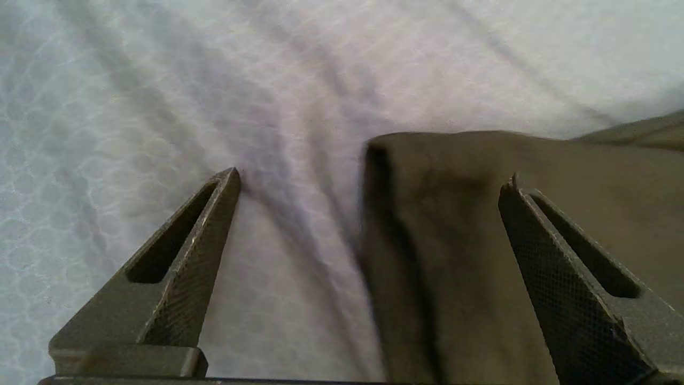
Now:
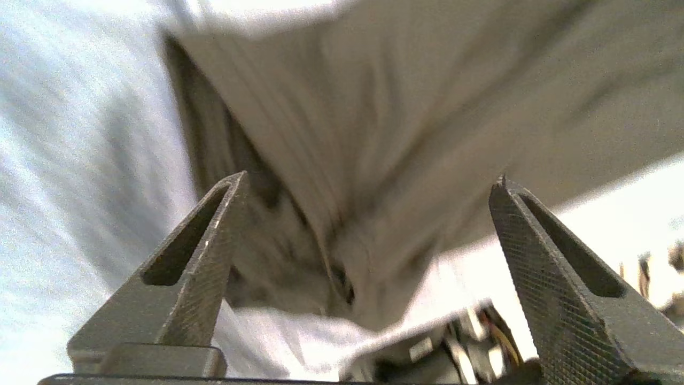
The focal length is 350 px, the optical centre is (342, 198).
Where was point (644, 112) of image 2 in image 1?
out of view
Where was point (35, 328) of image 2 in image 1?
out of view
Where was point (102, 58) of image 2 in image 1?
out of view
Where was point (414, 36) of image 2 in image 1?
out of view
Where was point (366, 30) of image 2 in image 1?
out of view
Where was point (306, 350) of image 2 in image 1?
out of view
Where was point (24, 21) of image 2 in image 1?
out of view
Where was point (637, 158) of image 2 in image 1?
out of view
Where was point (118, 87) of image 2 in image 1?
out of view
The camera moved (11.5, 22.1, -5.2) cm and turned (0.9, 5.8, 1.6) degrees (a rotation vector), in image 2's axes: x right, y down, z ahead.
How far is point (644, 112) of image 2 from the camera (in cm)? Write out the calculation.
Match in image 1: out of view, so can't triangulate
Estimated depth ≈ 25.9 cm
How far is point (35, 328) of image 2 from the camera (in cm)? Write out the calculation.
Match in image 1: out of view, so can't triangulate
Estimated depth ≈ 14.9 cm
